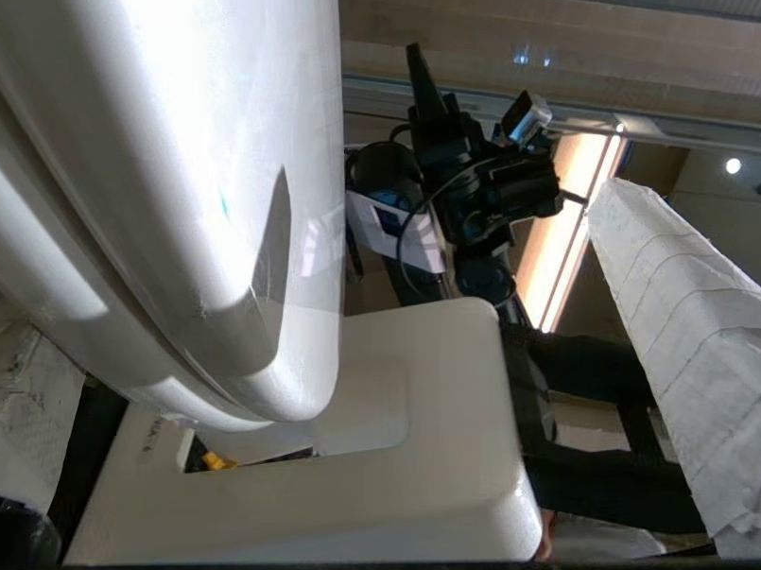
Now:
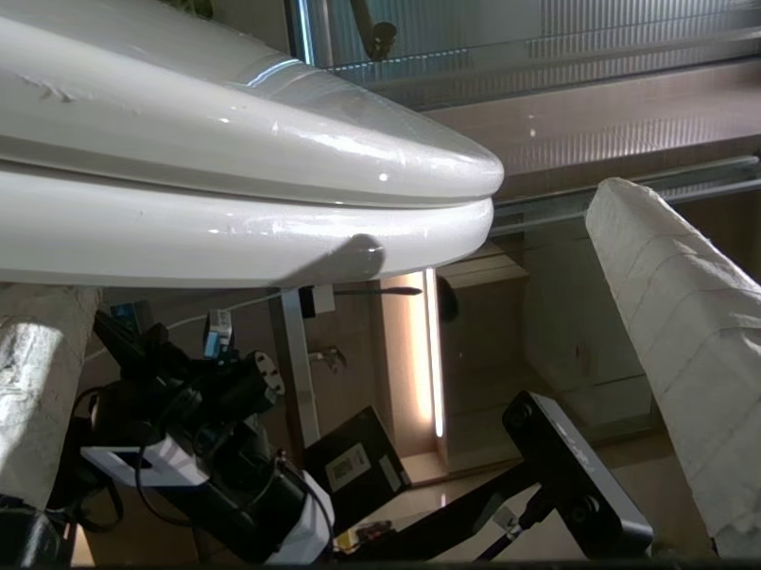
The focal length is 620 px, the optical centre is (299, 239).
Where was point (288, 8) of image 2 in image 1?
out of view
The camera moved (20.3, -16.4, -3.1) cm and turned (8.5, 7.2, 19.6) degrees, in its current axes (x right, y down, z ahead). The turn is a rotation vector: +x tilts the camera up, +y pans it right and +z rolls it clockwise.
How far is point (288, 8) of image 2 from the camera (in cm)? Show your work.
Same point in image 1: out of view, so can't triangulate
Depth ≈ 175.0 cm
